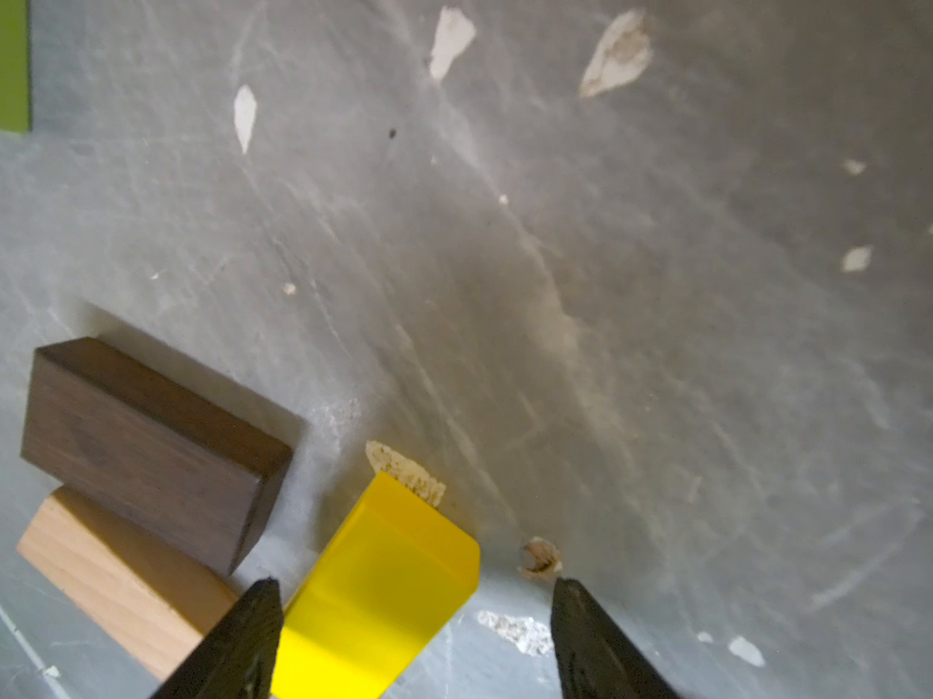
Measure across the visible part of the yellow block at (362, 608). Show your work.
Actual span ~ 2.9 cm
Edges: (312, 570), (420, 651)
Span in pixels = sqrt((420 - 312)**2 + (651 - 570)**2) = 135 px
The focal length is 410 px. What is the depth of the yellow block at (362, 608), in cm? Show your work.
Depth = focal length * actual span / span in pixels = 410 * 2.9 / 135 = 8.8 cm
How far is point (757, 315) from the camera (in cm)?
7.7
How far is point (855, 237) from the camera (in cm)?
7.1
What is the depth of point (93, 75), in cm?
8.7
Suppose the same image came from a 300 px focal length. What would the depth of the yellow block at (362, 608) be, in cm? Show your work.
Depth = focal length * actual span / span in pixels = 300 * 2.9 / 135 = 6.4 cm
